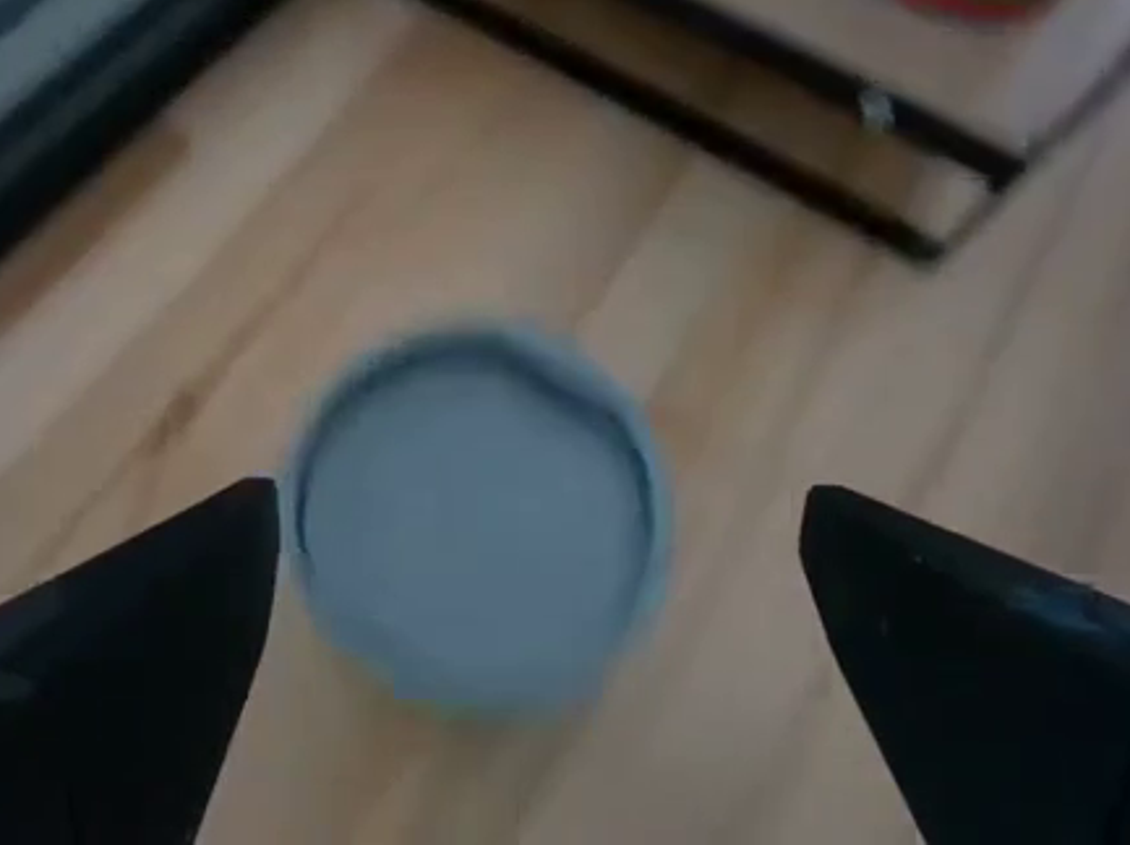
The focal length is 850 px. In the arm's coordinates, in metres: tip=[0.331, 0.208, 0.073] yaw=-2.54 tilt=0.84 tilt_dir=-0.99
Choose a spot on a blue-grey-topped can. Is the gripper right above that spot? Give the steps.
Blue-grey-topped can: pixel (473, 494)
Where the gripper would land: (543, 587)
Gap right in the image ≈ -0.011 m
Gap up in the image ≈ 0.015 m
Image right, in the arm's axes = (cos(yaw), sin(yaw)) = (cos(-2.54), sin(-2.54)) = (-0.824, -0.566)
Image up, in the arm's axes = (-sin(yaw), cos(yaw)) = (0.566, -0.824)
Move = gap right * image right + gap up * image up = -0.011 * (-0.824, -0.566) + 0.015 * (0.566, -0.824) = (0.018, -0.006) m
Goal = tip + move = (0.331, 0.208) + (0.018, -0.006) = (0.349, 0.202) m
Distance to move = sqrt(0.018^2 + (-0.006)^2) = 0.019 m
Lined up (within 0.02 m)? 0.019 < 0.02, so yes
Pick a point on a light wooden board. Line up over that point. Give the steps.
Light wooden board: pixel (382, 183)
Where the gripper would land: (543, 587)
Gap right in the image ≈ -0.036 m
Gap up in the image ≈ 0.121 m
Image right, in the arm's axes = (cos(yaw), sin(yaw)) = (cos(-2.54), sin(-2.54)) = (-0.824, -0.566)
Image up, in the arm's axes = (-sin(yaw), cos(yaw)) = (0.566, -0.824)
Move = gap right * image right + gap up * image up = -0.036 * (-0.824, -0.566) + 0.121 * (0.566, -0.824) = (0.098, -0.079) m
Goal = tip + move = (0.331, 0.208) + (0.098, -0.079) = (0.429, 0.129) m
Distance to move = sqrt(0.098^2 + (-0.079)^2) = 0.126 m
Lined up to begin with (within 0.02 m)? 0.126 >= 0.02, so no
